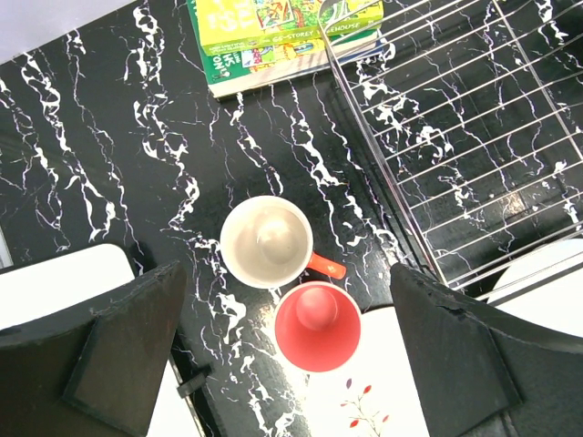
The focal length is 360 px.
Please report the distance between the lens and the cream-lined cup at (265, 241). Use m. 0.409 meters.
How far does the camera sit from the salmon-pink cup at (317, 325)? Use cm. 39.9 centimeters.
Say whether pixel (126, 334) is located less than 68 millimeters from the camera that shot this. No.
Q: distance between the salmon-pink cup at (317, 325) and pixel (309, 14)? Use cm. 33.9 centimeters.
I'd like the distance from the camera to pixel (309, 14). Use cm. 37.5 centimeters.
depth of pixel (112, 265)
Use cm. 39.0 centimeters.
